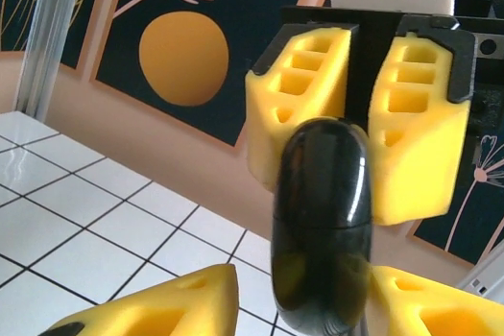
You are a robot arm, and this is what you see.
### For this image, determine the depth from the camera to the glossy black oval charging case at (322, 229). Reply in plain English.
The glossy black oval charging case at (322, 229) appears at a camera distance of 6.9 centimeters.

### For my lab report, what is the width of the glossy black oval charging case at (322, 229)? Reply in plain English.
The glossy black oval charging case at (322, 229) has a width of 1.9 centimeters.

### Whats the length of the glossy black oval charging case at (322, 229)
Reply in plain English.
The length of the glossy black oval charging case at (322, 229) is about 4.5 centimeters.

